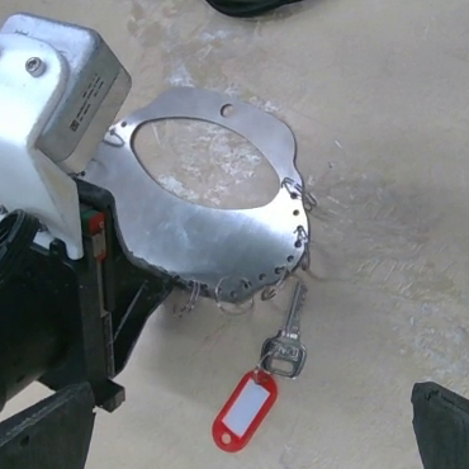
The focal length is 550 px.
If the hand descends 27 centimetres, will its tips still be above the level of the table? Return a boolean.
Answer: False
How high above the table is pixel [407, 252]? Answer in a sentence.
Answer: Its height is 0.0 centimetres.
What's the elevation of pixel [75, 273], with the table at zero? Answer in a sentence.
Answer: Its height is 12.9 centimetres.
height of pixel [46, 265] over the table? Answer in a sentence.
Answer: Its height is 13.0 centimetres.
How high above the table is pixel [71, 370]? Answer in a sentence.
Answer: Its height is 9.7 centimetres.
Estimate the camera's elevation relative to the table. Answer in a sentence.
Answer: The camera is at 28.8 centimetres.
